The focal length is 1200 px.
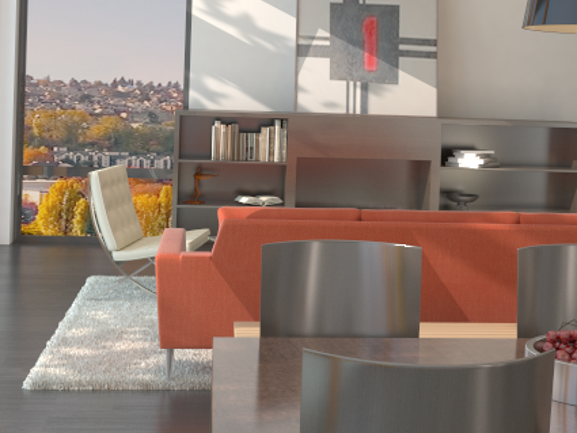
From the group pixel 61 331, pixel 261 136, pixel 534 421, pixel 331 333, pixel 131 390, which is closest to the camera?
pixel 534 421

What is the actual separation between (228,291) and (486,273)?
1206mm

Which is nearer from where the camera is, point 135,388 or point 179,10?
point 135,388

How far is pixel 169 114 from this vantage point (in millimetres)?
10344

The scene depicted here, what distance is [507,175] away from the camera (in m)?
10.4

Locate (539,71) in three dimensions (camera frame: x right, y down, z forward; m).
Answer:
(2.21, -1.28, 10.42)

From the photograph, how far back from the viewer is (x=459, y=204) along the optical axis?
10.0 metres

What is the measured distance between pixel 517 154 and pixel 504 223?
15.7 feet

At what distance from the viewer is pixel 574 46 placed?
1041 cm

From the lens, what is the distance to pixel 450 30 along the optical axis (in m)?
10.3

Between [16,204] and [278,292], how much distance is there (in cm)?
710

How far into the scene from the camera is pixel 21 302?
25.4 ft

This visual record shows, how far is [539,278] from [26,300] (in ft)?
15.6

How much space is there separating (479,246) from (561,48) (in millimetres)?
5274

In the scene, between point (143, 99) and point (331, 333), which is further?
point (143, 99)

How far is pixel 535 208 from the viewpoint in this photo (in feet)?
33.6

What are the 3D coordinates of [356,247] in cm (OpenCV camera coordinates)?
(21, 9, 368)

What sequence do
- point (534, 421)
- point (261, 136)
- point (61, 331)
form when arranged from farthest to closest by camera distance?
point (261, 136) → point (61, 331) → point (534, 421)

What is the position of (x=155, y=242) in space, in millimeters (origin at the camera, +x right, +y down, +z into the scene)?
(-846, 159, 7887)

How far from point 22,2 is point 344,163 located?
9.86 feet

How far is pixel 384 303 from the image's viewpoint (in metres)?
3.64

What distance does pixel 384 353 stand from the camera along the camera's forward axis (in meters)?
3.32
